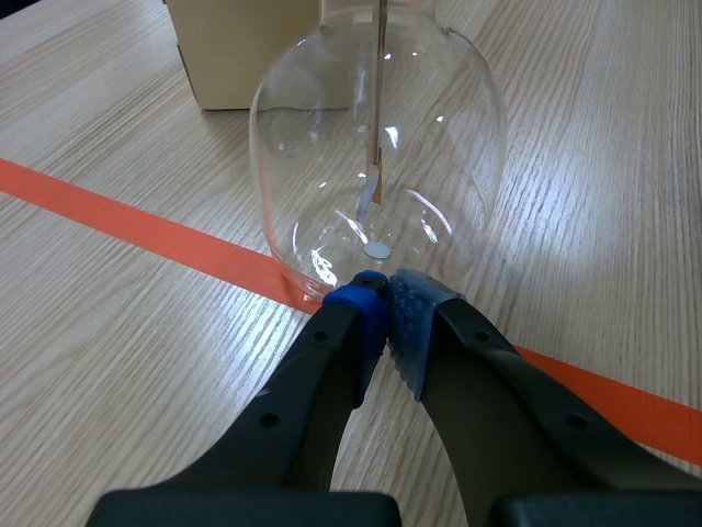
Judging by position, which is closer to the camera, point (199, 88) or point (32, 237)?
point (32, 237)

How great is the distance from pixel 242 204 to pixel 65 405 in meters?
0.11

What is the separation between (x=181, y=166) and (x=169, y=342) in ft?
0.36

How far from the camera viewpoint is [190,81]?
0.865ft

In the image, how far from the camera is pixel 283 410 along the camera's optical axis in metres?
0.07

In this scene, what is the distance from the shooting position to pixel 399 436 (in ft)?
0.48

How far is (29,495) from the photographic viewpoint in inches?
5.54

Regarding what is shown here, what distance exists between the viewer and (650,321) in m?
0.17

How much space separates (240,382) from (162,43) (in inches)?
11.32

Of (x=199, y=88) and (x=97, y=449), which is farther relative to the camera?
(x=199, y=88)

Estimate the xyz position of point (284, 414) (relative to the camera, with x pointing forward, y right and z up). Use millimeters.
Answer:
(68, -11, -22)

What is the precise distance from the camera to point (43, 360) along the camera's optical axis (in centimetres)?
16.9

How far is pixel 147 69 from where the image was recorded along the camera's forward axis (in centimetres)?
30.0

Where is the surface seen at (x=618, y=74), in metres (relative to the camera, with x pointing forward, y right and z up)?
(0.276, 0.170, 0.129)

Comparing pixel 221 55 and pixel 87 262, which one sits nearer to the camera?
pixel 87 262

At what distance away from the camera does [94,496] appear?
0.14 meters

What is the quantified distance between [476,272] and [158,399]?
136mm

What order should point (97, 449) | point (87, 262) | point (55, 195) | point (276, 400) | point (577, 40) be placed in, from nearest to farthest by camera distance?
point (276, 400) → point (97, 449) → point (87, 262) → point (55, 195) → point (577, 40)

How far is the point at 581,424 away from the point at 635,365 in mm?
117

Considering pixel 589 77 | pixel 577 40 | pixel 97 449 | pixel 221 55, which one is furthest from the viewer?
pixel 577 40

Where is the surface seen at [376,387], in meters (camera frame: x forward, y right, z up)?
(0.158, 0.008, -0.042)

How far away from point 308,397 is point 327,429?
0.01m

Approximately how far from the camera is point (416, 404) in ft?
0.50
